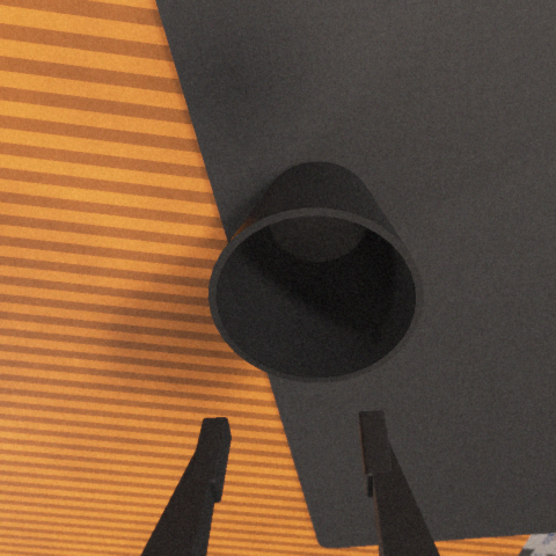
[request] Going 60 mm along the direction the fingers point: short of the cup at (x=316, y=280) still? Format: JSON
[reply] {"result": true}
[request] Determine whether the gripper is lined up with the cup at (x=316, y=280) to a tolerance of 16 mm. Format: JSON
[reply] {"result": false}
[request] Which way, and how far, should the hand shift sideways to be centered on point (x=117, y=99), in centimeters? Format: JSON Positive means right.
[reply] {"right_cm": -8.5}
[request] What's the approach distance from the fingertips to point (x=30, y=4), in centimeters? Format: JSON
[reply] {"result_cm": 14.5}
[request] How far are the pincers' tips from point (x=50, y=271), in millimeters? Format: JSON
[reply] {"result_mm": 211}
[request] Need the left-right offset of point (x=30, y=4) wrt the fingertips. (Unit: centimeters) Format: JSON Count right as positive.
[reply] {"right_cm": -11.3}
